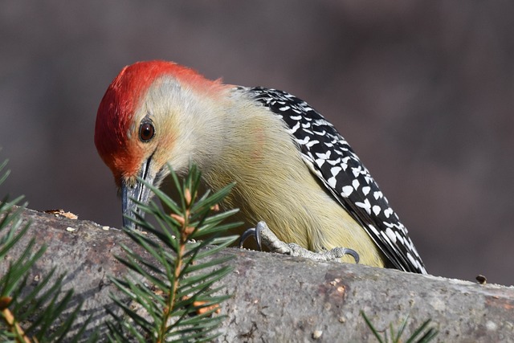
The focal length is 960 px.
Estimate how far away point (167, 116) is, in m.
0.39
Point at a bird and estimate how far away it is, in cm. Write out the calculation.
Location: (249, 157)
Edges: (104, 94), (422, 263)
Apparent span = √((422 - 104)² + (263 - 94)²) = 360 px
Physical span ≈ 14.5 cm
Distance = focal length × physical span / apparent span = 960 × 14.5 / 360 = 38.7 cm
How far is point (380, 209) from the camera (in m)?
0.40
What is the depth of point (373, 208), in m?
0.40
